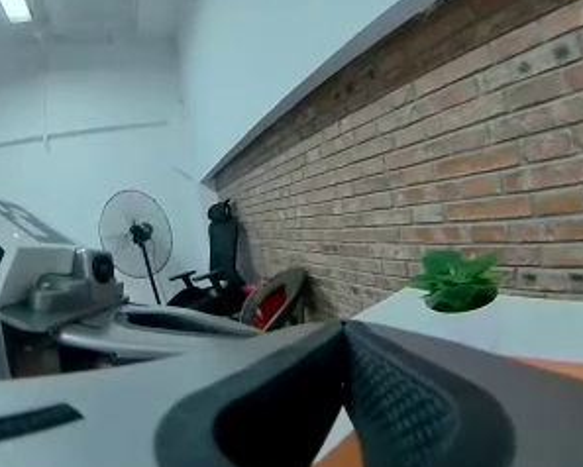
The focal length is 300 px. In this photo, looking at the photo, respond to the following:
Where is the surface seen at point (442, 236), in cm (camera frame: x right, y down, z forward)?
(42.5, 1.9, 77.8)

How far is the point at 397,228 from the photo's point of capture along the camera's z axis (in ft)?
3.068

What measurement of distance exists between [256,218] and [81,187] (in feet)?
6.696

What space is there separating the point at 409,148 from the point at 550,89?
1.392ft

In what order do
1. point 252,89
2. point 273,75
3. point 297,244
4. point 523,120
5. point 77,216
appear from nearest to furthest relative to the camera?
point 523,120
point 273,75
point 252,89
point 297,244
point 77,216

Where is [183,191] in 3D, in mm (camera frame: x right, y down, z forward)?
(-1185, -434, 3206)

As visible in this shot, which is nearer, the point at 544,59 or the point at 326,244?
the point at 544,59

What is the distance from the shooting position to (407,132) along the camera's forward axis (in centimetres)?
78.5

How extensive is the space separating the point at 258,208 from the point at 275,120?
0.799 metres

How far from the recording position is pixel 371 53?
807 mm

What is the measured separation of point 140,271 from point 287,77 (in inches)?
97.93

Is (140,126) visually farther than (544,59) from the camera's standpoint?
Yes

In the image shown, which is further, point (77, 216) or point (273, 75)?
point (77, 216)

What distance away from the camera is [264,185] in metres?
1.883

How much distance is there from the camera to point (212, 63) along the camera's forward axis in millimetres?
1886

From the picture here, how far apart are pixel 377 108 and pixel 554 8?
1.904 feet

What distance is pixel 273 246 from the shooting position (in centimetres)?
199.3

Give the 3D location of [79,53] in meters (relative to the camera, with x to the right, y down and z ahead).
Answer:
(-2.456, -1.847, 2.656)

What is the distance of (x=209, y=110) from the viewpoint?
2159 millimetres

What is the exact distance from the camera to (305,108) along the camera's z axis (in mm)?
1237

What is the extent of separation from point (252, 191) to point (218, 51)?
979 millimetres

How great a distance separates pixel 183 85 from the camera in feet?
9.846

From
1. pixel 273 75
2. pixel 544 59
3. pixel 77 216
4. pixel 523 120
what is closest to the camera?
pixel 544 59
